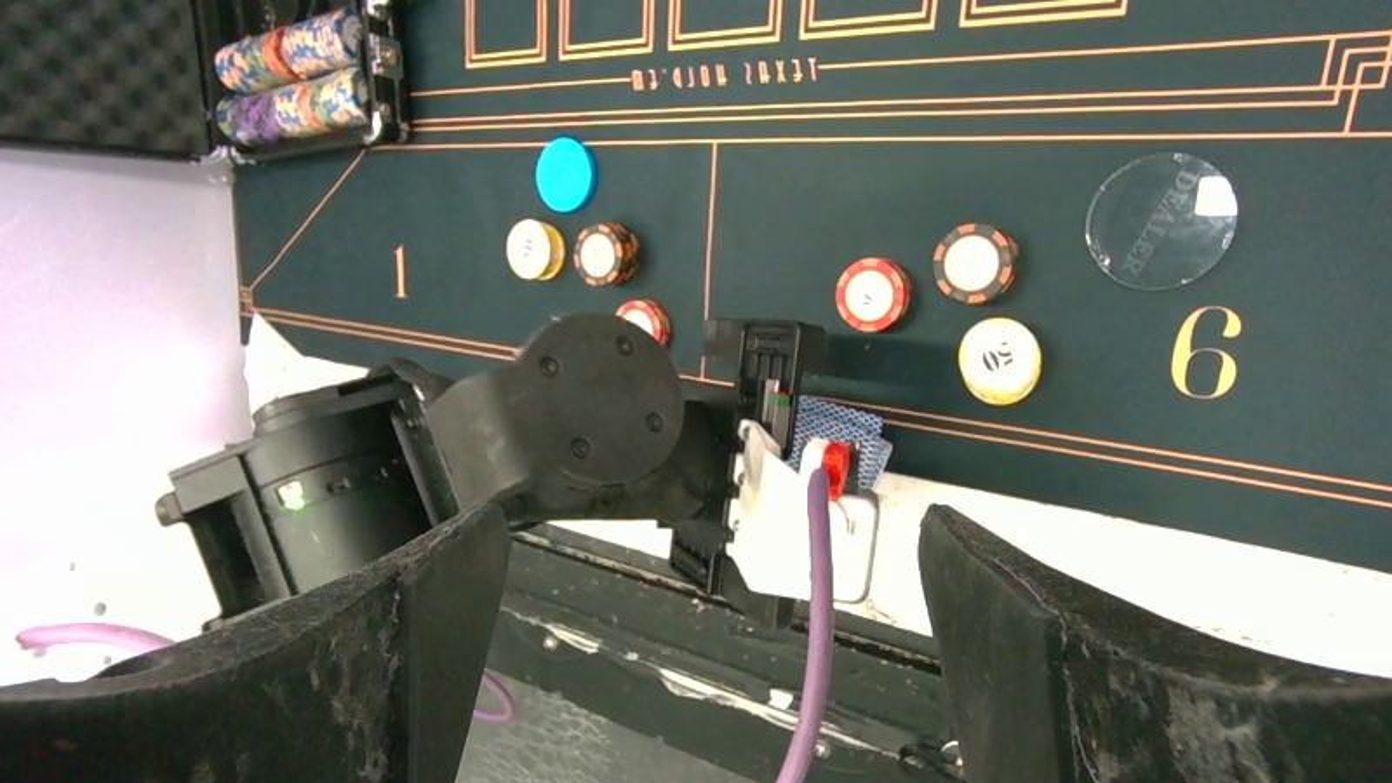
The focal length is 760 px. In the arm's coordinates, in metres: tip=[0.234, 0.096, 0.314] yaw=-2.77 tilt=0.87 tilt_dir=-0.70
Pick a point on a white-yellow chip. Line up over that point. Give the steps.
White-yellow chip: pixel (1001, 347)
Where the gripper would land: (1003, 389)
Offset right in the picture: about -0.001 m
Offset up in the picture: about 0.021 m
Picture right, in the arm's axes = (cos(yaw), sin(yaw)) = (cos(-2.77), sin(-2.77)) = (-0.932, -0.363)
Picture up, in the arm's axes = (-sin(yaw), cos(yaw)) = (0.363, -0.932)
Move = offset right * picture right + offset up * picture up = -0.001 * (-0.932, -0.363) + 0.021 * (0.363, -0.932) = (0.009, -0.019) m
New position = tip + move = (0.234, 0.096) + (0.009, -0.019) = (0.243, 0.077) m
Distance to move = sqrt(0.009^2 + (-0.019)^2) = 0.021 m
Already lined up (within 0.02 m)? 0.021 >= 0.02, so no
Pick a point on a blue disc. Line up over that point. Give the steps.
Blue disc: pixel (566, 160)
Where the gripper would land: (1003, 389)
Offset right in the picture: about -0.297 m
Offset up in the picture: about 0.147 m
Picture right, in the arm's axes = (cos(yaw), sin(yaw)) = (cos(-2.77), sin(-2.77)) = (-0.932, -0.363)
Picture up, in the arm's axes = (-sin(yaw), cos(yaw)) = (0.363, -0.932)
Move = offset right * picture right + offset up * picture up = -0.297 * (-0.932, -0.363) + 0.147 * (0.363, -0.932) = (0.330, -0.029) m
New position = tip + move = (0.234, 0.096) + (0.330, -0.029) = (0.564, 0.067) m
Distance to move = sqrt(0.330^2 + (-0.029)^2) = 0.331 m
Already lined up (within 0.02 m)? 0.331 >= 0.02, so no
